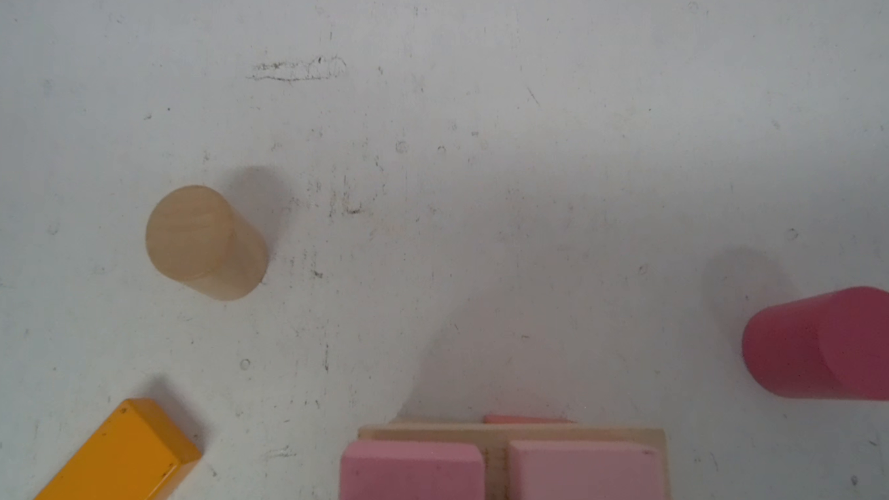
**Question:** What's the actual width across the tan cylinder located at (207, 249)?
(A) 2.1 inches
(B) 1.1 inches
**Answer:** B

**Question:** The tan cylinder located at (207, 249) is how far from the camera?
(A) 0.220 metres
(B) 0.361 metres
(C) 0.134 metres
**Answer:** C

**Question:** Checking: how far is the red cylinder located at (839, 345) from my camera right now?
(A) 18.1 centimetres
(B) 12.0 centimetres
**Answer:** B

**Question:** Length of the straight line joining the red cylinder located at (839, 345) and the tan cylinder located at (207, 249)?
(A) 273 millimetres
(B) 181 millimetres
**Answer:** B

